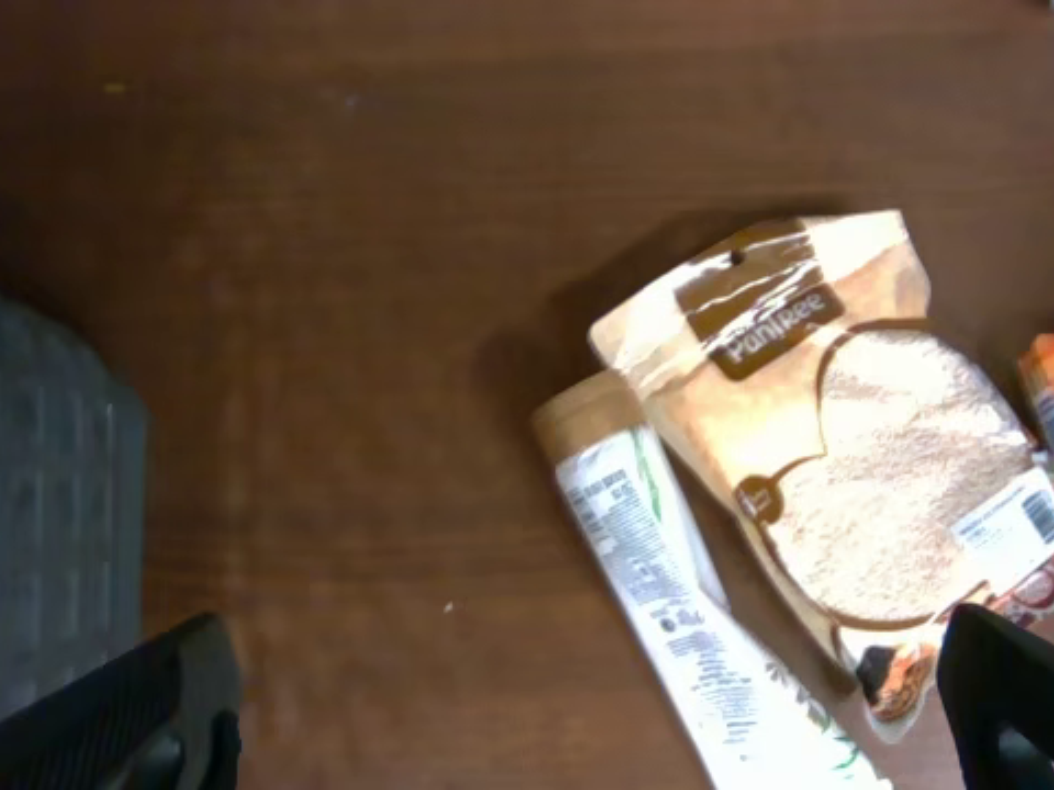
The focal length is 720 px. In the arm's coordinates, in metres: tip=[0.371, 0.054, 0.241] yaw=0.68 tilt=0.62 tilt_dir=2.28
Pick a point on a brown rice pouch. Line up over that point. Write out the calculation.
Brown rice pouch: at (842, 426)
Spot straight below the gripper: (597, 558)
Error right in the picture: about 0.114 m
Error up in the picture: about 0.061 m
Picture right, in the arm's axes = (cos(yaw), sin(yaw)) = (cos(0.68), sin(0.68)) = (0.778, 0.629)
Picture up, in the arm's axes = (-sin(yaw), cos(yaw)) = (-0.629, 0.778)
Move = error right * picture right + error up * picture up = 0.114 * (0.778, 0.629) + 0.061 * (-0.629, 0.778) = (0.050, 0.119) m
Target = tip + move = (0.371, 0.054) + (0.050, 0.119) = (0.421, 0.173) m
Distance to move = sqrt(0.050^2 + 0.119^2) = 0.129 m
Lined up before the move (within 0.02 m)? 0.129 >= 0.02, so no
